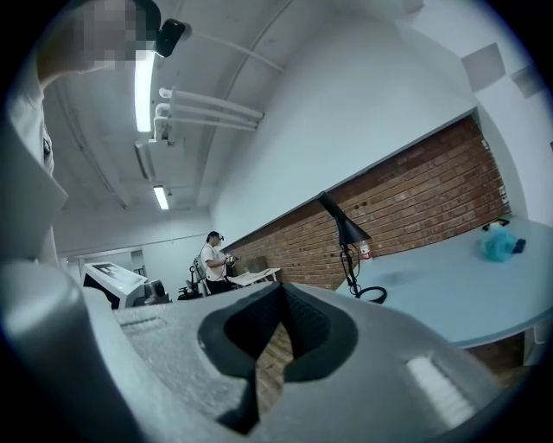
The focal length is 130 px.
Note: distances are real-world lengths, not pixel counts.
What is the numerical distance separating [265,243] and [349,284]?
169.5 centimetres

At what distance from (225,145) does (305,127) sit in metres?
1.762

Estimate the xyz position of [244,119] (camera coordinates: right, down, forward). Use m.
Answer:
(-0.446, -1.339, 1.493)

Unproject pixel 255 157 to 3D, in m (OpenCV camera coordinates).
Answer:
(-0.325, -0.876, 1.765)

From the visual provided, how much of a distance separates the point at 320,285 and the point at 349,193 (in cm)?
103.2

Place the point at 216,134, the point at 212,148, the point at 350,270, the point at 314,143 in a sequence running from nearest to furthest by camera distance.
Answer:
the point at 350,270, the point at 314,143, the point at 216,134, the point at 212,148

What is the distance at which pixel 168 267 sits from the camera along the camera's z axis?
123.99 inches

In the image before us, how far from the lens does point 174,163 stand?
1.695 meters

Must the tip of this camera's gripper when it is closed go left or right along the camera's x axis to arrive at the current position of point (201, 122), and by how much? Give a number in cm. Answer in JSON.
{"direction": "left", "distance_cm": 91.9}

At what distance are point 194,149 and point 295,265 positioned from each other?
9.046 feet

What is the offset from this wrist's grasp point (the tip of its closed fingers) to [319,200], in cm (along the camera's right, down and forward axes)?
(16.2, -12.3, 36.9)

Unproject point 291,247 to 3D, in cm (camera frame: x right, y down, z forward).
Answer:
(17.4, 37.0, 163.5)

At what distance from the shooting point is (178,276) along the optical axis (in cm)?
324.8

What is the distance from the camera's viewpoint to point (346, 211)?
1060 millimetres

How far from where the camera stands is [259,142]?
5.401 feet

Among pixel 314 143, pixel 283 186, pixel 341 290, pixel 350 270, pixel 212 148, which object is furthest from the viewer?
pixel 212 148

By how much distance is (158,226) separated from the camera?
331.4 cm

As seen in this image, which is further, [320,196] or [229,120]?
[229,120]

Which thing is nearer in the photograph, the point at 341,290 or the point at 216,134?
the point at 341,290

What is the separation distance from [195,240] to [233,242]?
6.538 ft

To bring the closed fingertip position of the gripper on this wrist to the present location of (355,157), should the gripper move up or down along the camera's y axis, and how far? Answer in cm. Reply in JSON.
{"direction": "up", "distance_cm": 50.2}

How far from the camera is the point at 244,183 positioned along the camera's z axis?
2.106m

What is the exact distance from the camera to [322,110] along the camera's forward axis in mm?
918

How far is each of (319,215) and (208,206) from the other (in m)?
4.226

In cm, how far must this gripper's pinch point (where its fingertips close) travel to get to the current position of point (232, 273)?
405.5

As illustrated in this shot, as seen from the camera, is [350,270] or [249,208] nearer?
[350,270]

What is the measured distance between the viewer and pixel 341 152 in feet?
2.916
